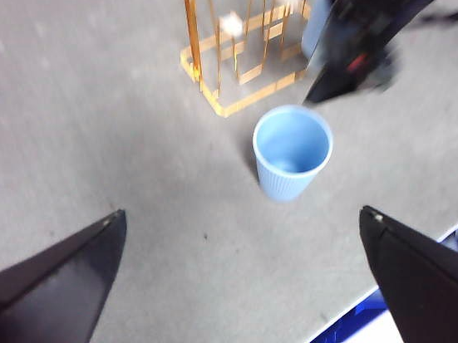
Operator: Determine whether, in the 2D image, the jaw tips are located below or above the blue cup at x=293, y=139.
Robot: Below
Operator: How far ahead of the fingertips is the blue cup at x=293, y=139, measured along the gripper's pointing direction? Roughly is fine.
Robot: 32 cm
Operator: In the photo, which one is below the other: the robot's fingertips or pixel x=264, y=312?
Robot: Pixel x=264, y=312
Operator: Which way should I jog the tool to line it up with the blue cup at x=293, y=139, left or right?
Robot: Right
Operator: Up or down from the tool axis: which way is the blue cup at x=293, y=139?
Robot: Down
